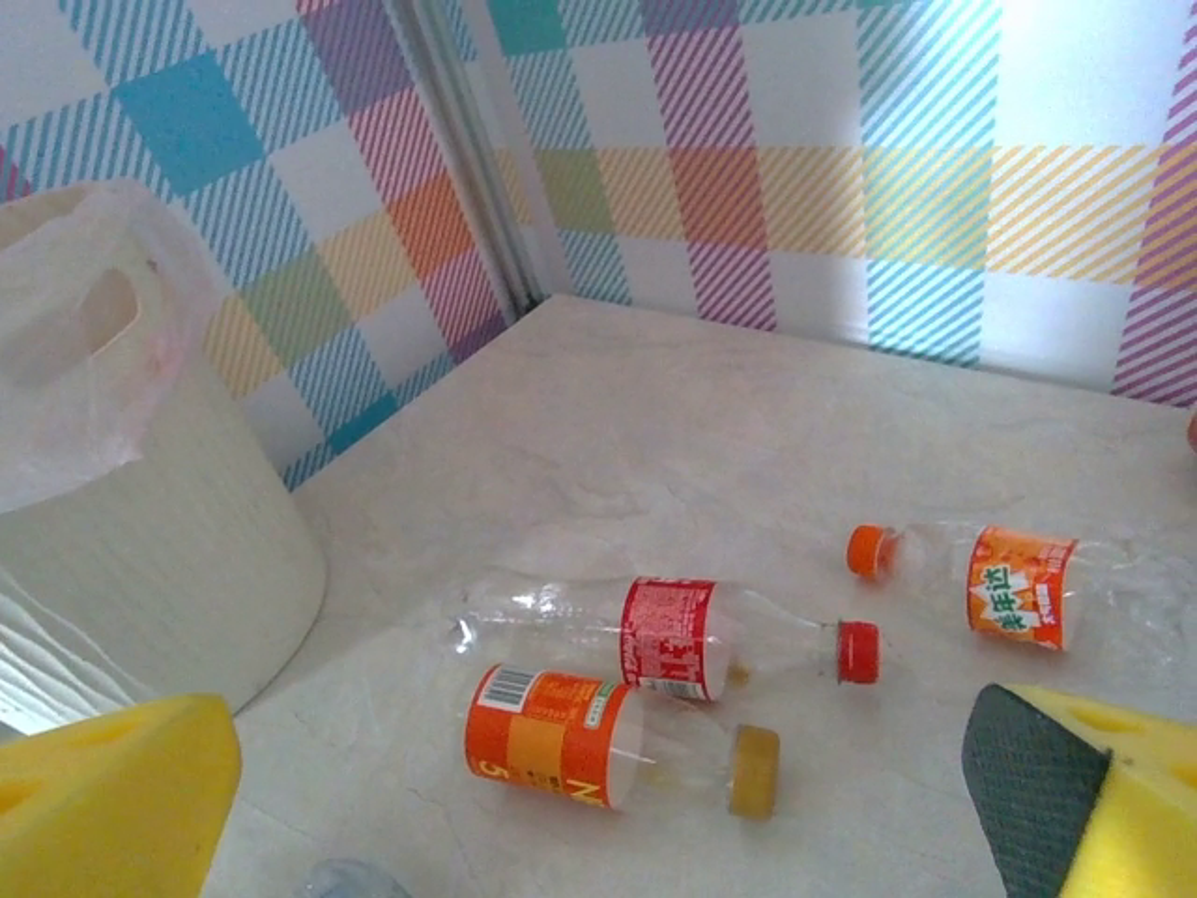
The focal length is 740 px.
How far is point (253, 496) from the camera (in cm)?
48.3
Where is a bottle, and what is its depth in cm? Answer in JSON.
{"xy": [679, 637], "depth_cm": 37.2}
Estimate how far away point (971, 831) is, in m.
0.320
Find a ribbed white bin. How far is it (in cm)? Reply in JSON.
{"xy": [169, 579], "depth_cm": 42.8}
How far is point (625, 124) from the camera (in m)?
0.645
